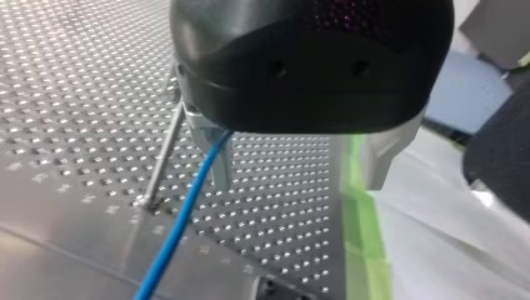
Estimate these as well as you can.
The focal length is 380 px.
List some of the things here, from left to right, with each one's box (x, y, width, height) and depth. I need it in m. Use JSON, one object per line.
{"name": "metal rod", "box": [142, 100, 43, 110], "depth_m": 0.321}
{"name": "green tape", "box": [341, 136, 51, 164], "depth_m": 0.383}

